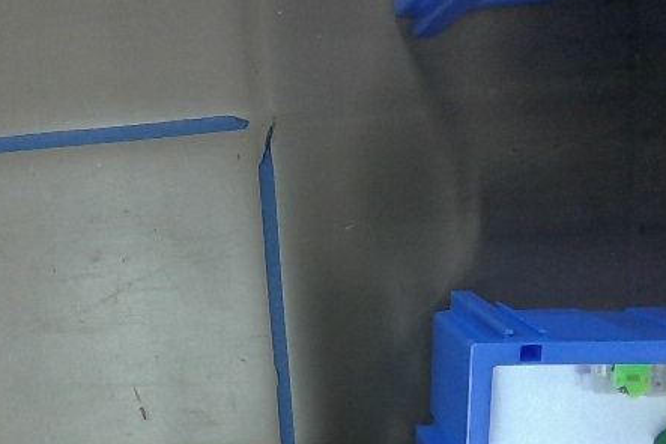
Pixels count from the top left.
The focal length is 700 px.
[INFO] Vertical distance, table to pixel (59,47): 0.0 centimetres.
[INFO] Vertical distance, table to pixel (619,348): 13.7 centimetres.
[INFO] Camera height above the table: 47.3 centimetres.
